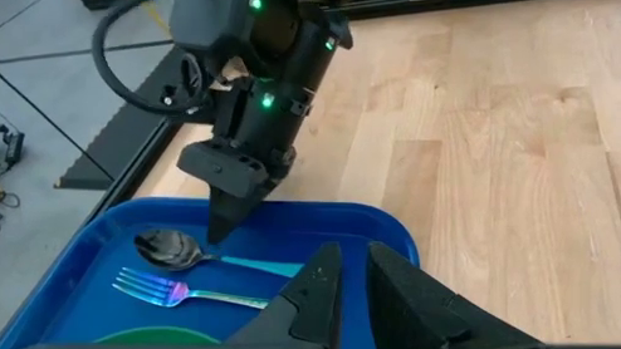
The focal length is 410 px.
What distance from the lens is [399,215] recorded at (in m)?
0.38

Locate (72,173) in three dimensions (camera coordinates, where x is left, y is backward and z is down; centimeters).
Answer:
(134.0, -228.6, -0.2)

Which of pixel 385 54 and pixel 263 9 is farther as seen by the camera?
pixel 385 54

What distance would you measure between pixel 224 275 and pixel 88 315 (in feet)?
0.46

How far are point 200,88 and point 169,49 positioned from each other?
3.23 metres

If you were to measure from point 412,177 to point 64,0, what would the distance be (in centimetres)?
582.3

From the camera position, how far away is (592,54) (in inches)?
18.16

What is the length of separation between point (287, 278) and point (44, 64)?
13.834 ft

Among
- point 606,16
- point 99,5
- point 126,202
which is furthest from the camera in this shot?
point 99,5

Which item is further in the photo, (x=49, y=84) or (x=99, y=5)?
(x=99, y=5)

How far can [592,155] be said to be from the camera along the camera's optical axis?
1.194 feet

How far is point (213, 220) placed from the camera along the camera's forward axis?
358mm

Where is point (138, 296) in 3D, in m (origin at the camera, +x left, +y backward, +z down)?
(0.159, -0.370, 0.113)

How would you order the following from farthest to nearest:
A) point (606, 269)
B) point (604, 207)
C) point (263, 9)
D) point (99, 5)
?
point (99, 5), point (604, 207), point (606, 269), point (263, 9)

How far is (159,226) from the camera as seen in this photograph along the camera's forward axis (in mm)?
447

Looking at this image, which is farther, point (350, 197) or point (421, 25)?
point (421, 25)

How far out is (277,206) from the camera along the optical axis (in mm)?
391

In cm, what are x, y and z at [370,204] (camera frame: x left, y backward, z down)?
(-5.8, -39.4, 2.9)

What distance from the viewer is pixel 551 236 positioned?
32.0cm

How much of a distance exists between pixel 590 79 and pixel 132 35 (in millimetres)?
3870

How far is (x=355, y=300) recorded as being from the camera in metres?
0.33

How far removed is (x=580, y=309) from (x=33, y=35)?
5269 mm

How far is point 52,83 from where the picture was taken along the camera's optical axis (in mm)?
3338
